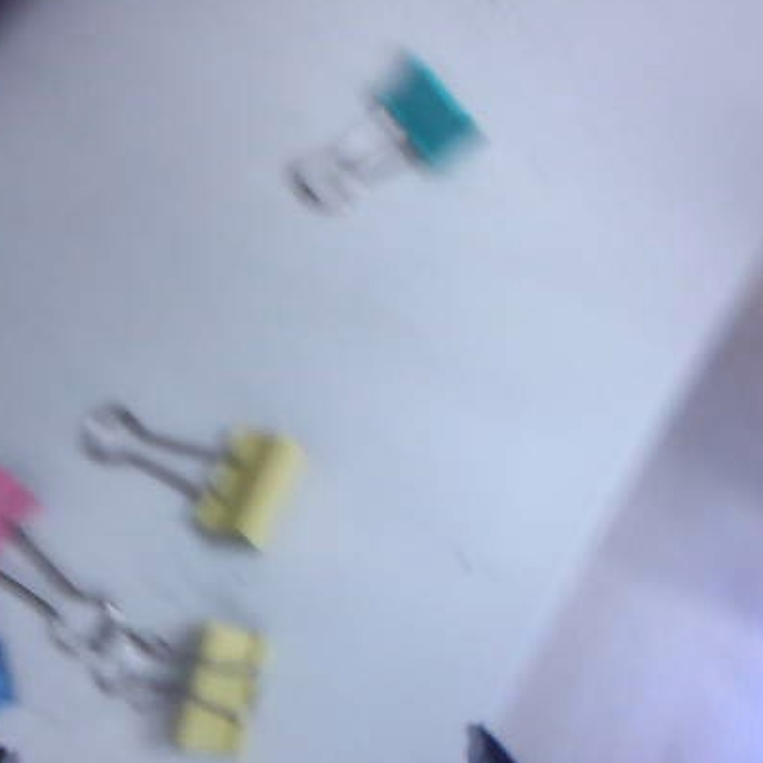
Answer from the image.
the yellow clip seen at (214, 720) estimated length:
3 centimeters.
